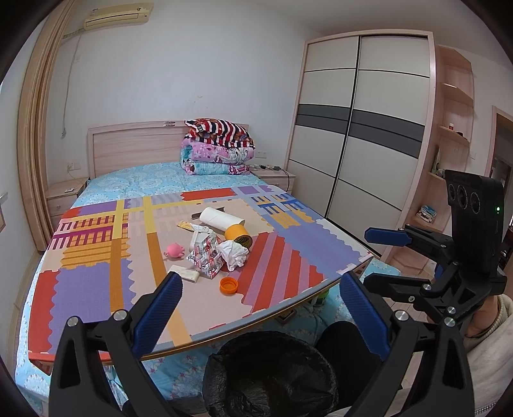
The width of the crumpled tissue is 4.5 cm.
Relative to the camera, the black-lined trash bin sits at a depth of 36.4 cm.
